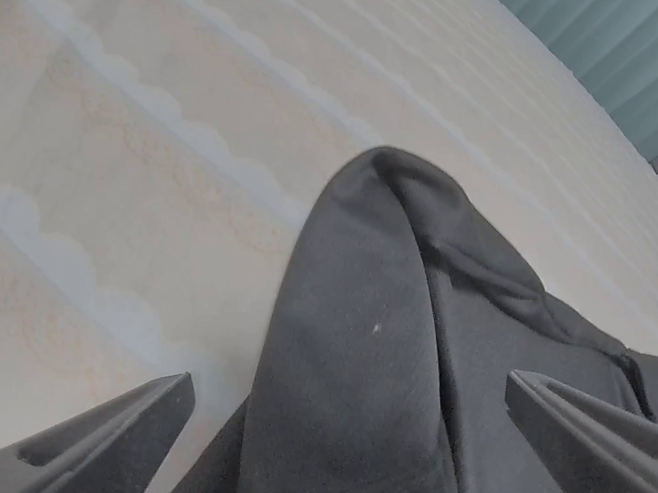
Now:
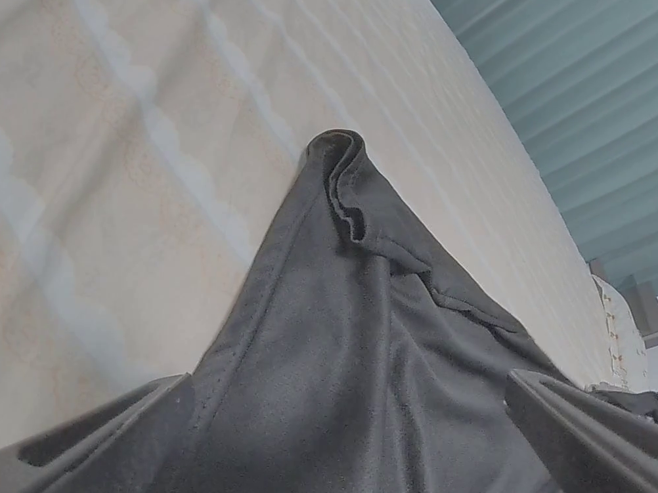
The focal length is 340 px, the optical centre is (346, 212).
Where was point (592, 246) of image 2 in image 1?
[651, 143]
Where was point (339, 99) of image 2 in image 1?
[226, 9]
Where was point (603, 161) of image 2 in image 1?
[642, 45]
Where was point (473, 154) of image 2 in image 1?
[473, 51]
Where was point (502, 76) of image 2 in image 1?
out of view
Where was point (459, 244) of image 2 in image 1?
[458, 158]
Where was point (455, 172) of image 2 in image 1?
[444, 71]
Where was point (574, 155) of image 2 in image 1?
[609, 46]
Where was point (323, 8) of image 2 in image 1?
out of view
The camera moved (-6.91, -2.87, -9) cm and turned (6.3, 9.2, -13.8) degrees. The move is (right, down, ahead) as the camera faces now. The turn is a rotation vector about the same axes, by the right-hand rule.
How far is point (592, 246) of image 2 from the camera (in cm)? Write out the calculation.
Match in image 1: (651, 143)
Lens distortion: too large to triangulate
Depth by eye ≈ 146.4 cm
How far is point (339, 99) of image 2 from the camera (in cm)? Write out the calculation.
Match in image 1: (226, 9)
Lens distortion: too large to triangulate
Depth by eye ≈ 27.8 cm
